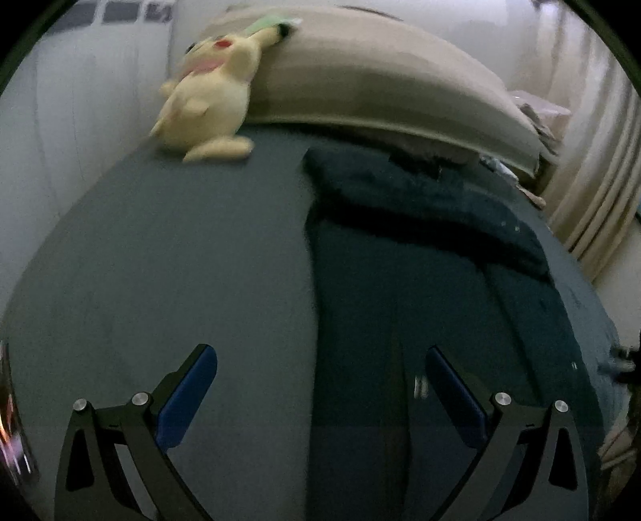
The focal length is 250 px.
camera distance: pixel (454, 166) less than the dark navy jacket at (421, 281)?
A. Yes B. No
B. No

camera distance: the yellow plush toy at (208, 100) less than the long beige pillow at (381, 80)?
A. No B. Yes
B. Yes

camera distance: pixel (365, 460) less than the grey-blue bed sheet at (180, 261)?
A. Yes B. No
A. Yes

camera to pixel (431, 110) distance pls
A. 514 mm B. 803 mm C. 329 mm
A. 514 mm

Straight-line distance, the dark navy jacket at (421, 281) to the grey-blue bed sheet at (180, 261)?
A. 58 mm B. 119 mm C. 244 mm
C. 244 mm

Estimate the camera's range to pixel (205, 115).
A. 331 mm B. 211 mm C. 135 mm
A. 331 mm

